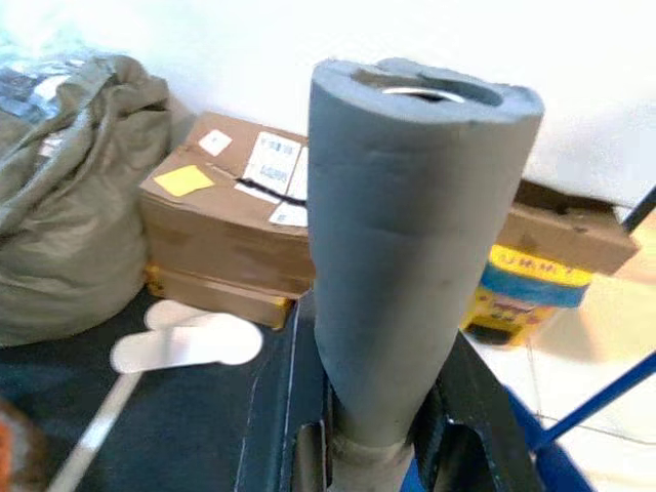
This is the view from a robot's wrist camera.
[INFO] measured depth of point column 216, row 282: 89.2 cm
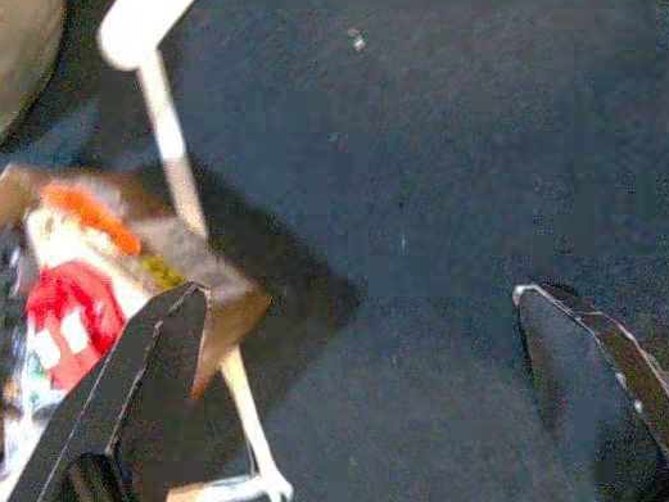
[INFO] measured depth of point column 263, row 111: 68.1 cm
